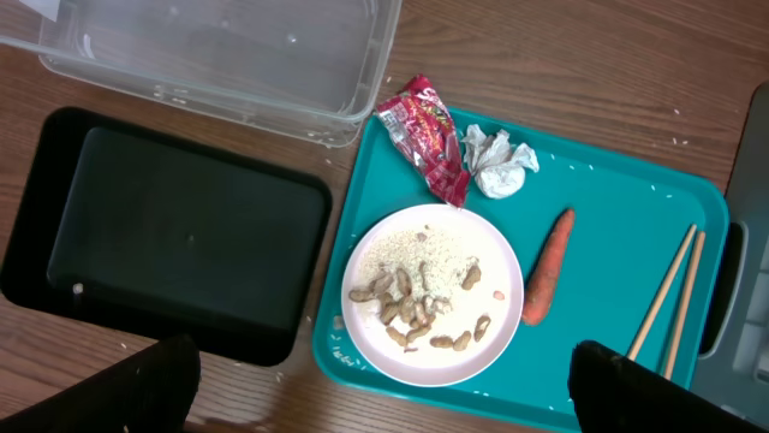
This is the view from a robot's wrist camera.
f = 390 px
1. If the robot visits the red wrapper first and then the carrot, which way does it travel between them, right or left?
right
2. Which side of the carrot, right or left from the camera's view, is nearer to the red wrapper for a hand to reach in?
left
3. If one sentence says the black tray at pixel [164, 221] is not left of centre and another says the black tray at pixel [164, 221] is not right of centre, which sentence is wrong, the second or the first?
the first
